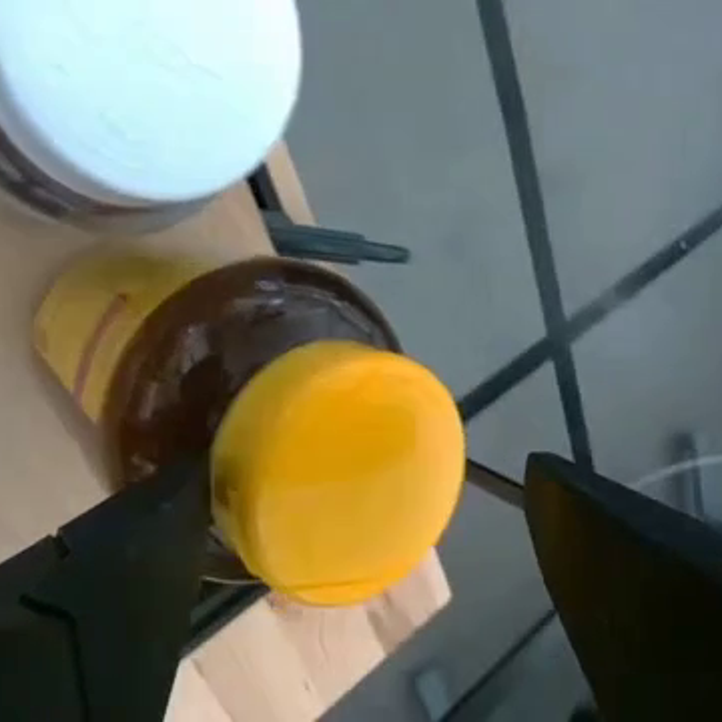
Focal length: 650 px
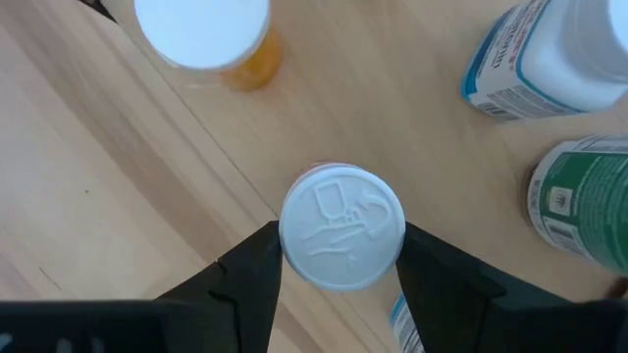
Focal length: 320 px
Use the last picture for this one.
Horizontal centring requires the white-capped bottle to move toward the left.
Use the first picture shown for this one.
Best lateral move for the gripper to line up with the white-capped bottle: left.
